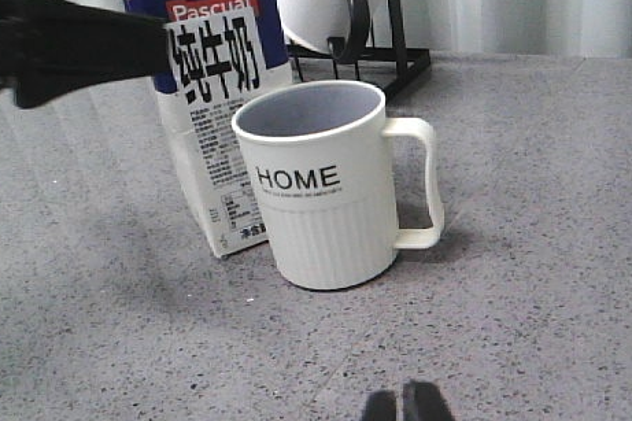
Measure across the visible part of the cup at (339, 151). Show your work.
Physical size ~ 11.5 cm
Edges: (318, 81), (378, 275)
Size in pixels = sqrt((378 - 318)**2 + (275 - 81)**2) = 203 px
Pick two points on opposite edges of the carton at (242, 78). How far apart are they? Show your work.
Physical size ~ 7.5 cm
Edges: (158, 101), (289, 66)
Size in pixels = sqrt((289 - 158)**2 + (101 - 66)**2) = 136 px
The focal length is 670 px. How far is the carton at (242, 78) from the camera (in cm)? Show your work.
Distance = focal length * physical size / size in pixels = 670 * 7.5 / 136 = 36.9 cm
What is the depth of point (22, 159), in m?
0.626
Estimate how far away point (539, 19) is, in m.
0.673
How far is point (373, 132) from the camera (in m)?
0.335
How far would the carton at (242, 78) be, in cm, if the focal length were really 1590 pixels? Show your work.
Distance = focal length * physical size / size in pixels = 1590 * 7.5 / 136 = 87.7 cm
